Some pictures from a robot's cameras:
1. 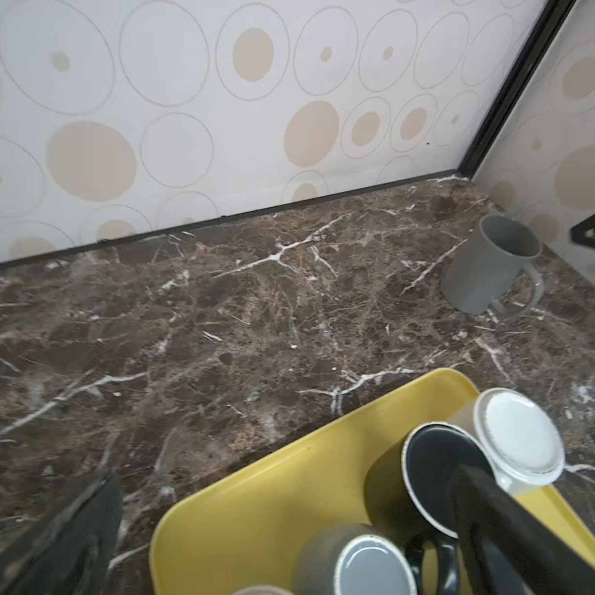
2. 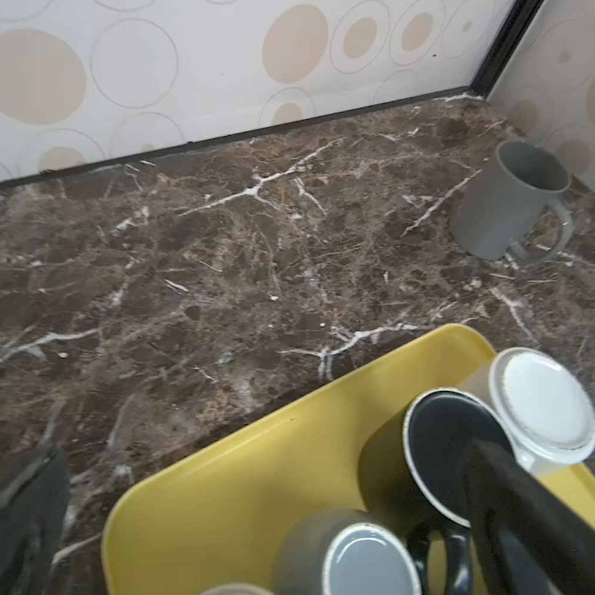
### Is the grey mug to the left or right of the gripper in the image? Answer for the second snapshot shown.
Right.

